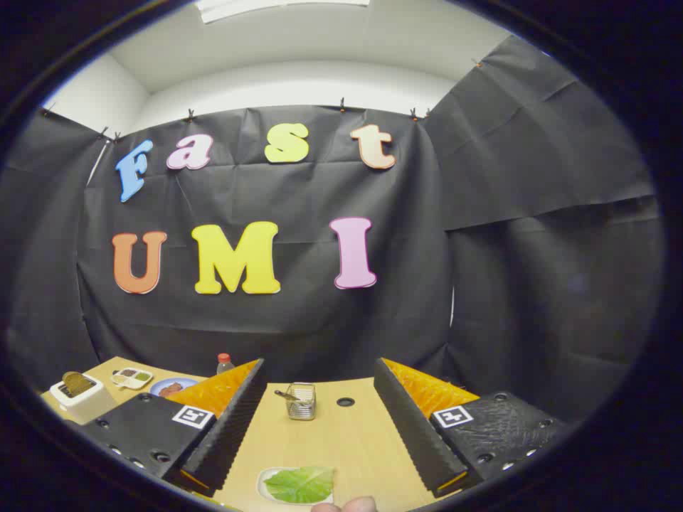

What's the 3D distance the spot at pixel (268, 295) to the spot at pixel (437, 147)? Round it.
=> Measured in 3D, the distance from the spot at pixel (268, 295) to the spot at pixel (437, 147) is 110 cm.
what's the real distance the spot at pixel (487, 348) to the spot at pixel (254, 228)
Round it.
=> The segment joining the spot at pixel (487, 348) and the spot at pixel (254, 228) has a length of 106 cm.
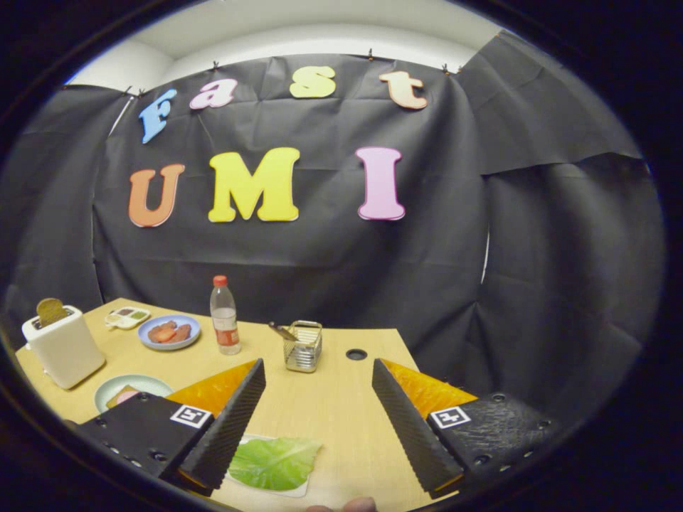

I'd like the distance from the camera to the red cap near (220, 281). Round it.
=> The red cap near (220, 281) lies at roughly 47 cm from the camera.
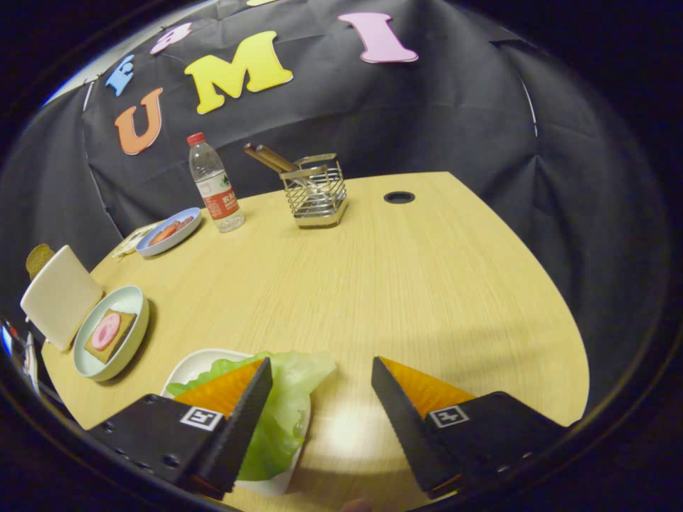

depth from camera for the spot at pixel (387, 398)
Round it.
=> The camera is separated from the spot at pixel (387, 398) by 11 cm.
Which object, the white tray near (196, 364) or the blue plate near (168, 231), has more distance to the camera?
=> Of the white tray near (196, 364) and the blue plate near (168, 231), the one farther from the camera is the blue plate.
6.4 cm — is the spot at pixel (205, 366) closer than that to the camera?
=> No
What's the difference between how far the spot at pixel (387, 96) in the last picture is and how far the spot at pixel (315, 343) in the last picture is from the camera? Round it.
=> Subtracting the depth of the spot at pixel (315, 343) in the last picture from that of the spot at pixel (387, 96) in the last picture gives 29 cm.
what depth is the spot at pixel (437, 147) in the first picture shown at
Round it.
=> The spot at pixel (437, 147) in the first picture shown sits 95 cm from the camera.
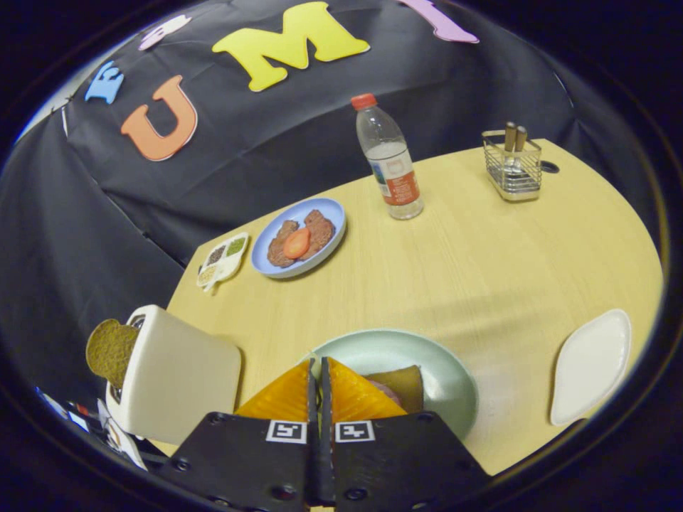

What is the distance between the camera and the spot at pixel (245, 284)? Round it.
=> The spot at pixel (245, 284) lies at roughly 43 cm from the camera.
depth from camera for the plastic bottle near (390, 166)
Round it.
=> The plastic bottle near (390, 166) has a depth from the camera of 30 cm.
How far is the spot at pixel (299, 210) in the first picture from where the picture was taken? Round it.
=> The spot at pixel (299, 210) in the first picture appears at a camera distance of 89 cm.
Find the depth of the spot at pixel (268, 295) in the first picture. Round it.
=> Along the camera's viewing axis, the spot at pixel (268, 295) in the first picture is 84 cm out.
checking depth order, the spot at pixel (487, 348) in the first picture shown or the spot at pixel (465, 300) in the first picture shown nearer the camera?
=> Comparing the spot at pixel (487, 348) in the first picture shown with the spot at pixel (465, 300) in the first picture shown, the nearer to the camera is the spot at pixel (487, 348) in the first picture shown.
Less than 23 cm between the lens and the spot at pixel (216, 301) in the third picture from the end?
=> No
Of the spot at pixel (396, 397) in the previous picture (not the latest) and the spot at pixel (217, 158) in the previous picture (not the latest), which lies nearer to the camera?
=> Between the spot at pixel (396, 397) in the previous picture (not the latest) and the spot at pixel (217, 158) in the previous picture (not the latest), the lens is nearest to the spot at pixel (396, 397) in the previous picture (not the latest).
